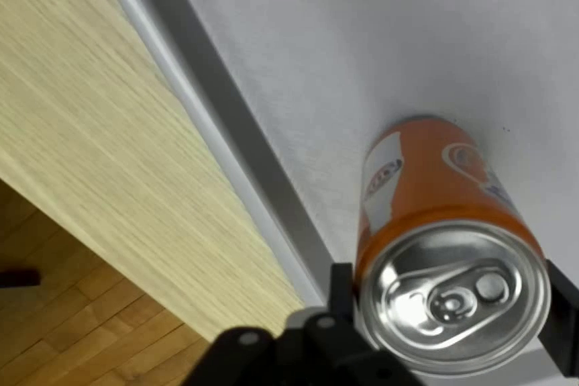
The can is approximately 5.1cm in width.
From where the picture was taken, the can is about 14.1cm away.
